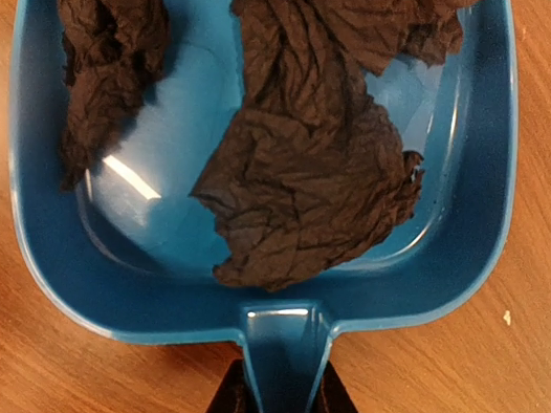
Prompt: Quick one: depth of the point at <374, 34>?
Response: The point at <374, 34> sits about 7 cm away.

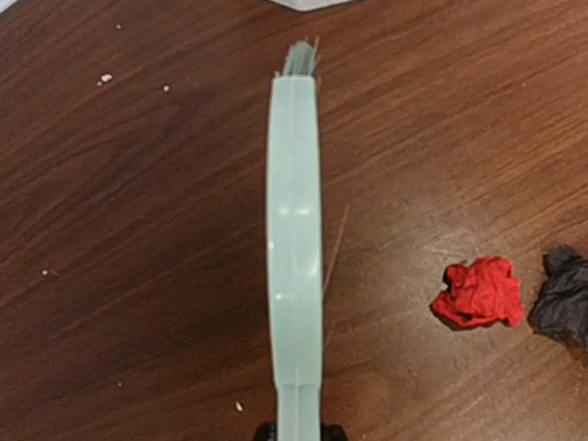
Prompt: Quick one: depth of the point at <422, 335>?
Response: The point at <422, 335> sits about 22 cm away.

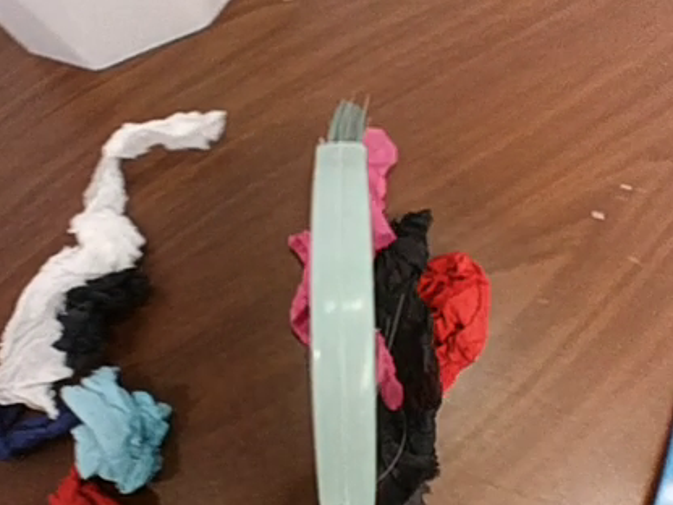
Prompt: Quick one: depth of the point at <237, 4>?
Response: The point at <237, 4> sits about 27 cm away.

